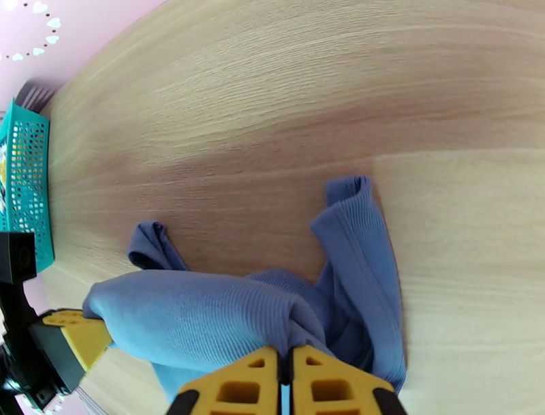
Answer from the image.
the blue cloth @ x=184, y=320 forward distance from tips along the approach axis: 17 millimetres
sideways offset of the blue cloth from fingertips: 42 millimetres left
